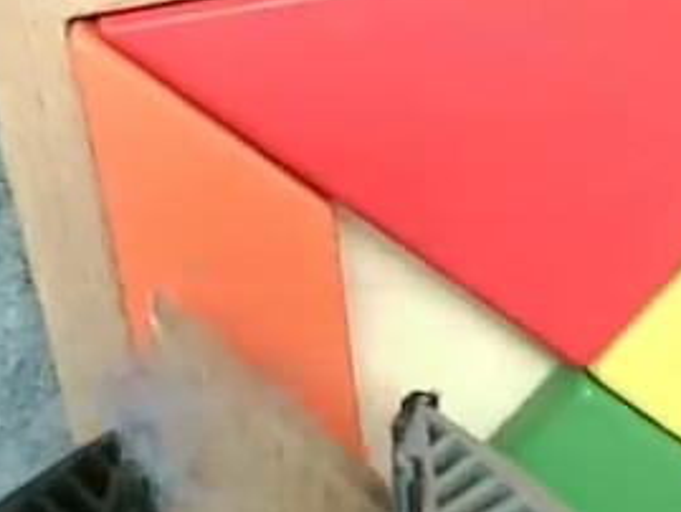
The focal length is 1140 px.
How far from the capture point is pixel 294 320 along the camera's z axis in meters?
0.13

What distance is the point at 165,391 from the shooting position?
0.12m

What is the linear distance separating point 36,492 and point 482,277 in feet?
0.18

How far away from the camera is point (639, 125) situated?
5.05 inches

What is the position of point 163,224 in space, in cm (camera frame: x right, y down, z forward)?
(-2.0, -0.4, 12.8)

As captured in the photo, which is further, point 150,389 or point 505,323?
point 505,323

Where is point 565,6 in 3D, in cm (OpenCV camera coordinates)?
(2.3, -2.6, 12.3)

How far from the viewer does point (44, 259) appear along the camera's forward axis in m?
0.13

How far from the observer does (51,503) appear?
0.372 feet

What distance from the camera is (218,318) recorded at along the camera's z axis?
0.13m

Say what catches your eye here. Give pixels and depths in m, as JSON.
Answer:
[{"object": "square wooden tray", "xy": [24, 133], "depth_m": 0.123}]

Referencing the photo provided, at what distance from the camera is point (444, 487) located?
4.35 inches

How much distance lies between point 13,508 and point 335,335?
0.04 m

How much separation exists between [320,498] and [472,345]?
30 mm

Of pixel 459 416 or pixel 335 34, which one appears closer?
pixel 335 34

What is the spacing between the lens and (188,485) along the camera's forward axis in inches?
4.65

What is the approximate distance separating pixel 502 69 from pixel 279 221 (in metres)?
0.03
